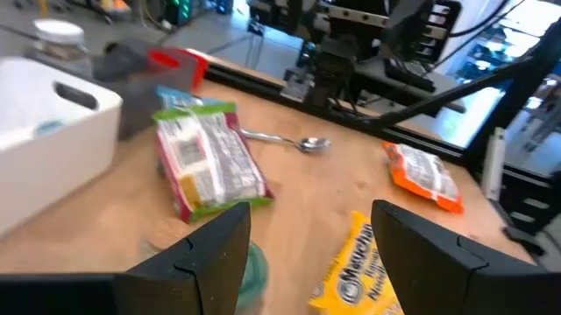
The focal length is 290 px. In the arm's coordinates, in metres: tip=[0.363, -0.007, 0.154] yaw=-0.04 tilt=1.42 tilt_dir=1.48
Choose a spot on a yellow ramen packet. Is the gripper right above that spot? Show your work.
Yellow ramen packet: pixel (355, 291)
Where the gripper would land: (269, 295)
Gap right in the picture ≈ 0.088 m
Gap up in the picture ≈ 0.065 m
Picture right, in the arm's axes = (cos(yaw), sin(yaw)) = (cos(-0.04), sin(-0.04)) = (0.999, -0.040)
Picture up, in the arm's axes = (-sin(yaw), cos(yaw)) = (0.040, 0.999)
Move = gap right × picture right + gap up × picture up = 0.088 × (0.999, -0.040) + 0.065 × (0.040, 0.999) = (0.091, 0.061) m
Target = tip + move = (0.363, -0.007) + (0.091, 0.061) = (0.454, 0.054) m
Distance to move = √(0.091² + 0.061²) = 0.110 m
Lined up (within 0.02 m)? 0.110 ≥ 0.02, so no
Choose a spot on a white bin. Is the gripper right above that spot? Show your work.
White bin: pixel (51, 161)
Where the gripper would land: (269, 295)
Gap right in the picture ≈ -0.180 m
Gap up in the picture ≈ 0.115 m
Picture right, in the arm's axes = (cos(yaw), sin(yaw)) = (cos(-0.04), sin(-0.04)) = (0.999, -0.040)
Picture up, in the arm's axes = (-sin(yaw), cos(yaw)) = (0.040, 0.999)
Move = gap right × picture right + gap up × picture up = -0.180 × (0.999, -0.040) + 0.115 × (0.040, 0.999) = (-0.175, 0.122) m
Target = tip + move = (0.363, -0.007) + (-0.175, 0.122) = (0.188, 0.115) m
Distance to move = √((-0.175)² + 0.122²) = 0.213 m
Lined up (within 0.02 m)? 0.213 ≥ 0.02, so no
